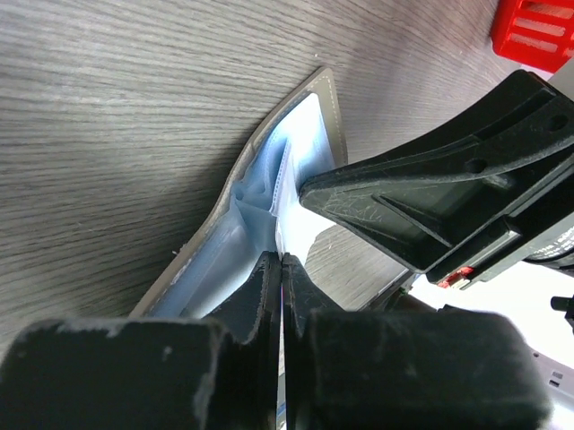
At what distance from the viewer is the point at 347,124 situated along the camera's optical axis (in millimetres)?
204

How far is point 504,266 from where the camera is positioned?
174mm

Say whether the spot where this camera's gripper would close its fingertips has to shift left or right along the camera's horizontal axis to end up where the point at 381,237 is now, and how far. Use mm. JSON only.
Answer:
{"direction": "right", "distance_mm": 53}

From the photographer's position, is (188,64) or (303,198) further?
(303,198)

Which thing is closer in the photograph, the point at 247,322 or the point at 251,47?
the point at 247,322

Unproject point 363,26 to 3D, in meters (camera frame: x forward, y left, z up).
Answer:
(0.175, -0.038, 0.095)

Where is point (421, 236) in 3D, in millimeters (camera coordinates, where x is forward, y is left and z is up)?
(189, -72, -10)

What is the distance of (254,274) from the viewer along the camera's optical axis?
11.6cm

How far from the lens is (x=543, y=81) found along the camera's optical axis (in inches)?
6.22

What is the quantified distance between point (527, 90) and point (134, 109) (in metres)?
0.16

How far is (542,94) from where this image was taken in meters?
0.15

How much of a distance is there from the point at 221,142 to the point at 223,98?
0.02 metres

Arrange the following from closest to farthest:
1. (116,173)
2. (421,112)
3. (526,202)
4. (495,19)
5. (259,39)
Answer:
(116,173)
(259,39)
(526,202)
(421,112)
(495,19)

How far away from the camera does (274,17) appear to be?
0.421 feet

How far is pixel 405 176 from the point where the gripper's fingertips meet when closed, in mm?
69

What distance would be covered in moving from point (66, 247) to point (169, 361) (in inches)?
3.58

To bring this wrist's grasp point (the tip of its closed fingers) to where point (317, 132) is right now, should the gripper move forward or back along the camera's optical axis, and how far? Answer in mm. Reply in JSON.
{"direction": "forward", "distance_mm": 20}

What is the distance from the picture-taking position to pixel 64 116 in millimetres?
88

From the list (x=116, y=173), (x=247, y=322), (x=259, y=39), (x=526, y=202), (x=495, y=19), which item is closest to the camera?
(x=247, y=322)

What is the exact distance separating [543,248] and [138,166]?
0.637 ft

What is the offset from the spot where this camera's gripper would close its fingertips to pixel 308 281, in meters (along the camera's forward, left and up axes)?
(-0.042, -0.010, -0.002)

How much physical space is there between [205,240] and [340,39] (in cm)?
11.3

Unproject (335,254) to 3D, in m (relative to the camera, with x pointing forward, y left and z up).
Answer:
(0.283, -0.038, -0.030)

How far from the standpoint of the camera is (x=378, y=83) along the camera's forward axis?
0.702ft

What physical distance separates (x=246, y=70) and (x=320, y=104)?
0.163 feet

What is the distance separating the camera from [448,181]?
15.5 centimetres
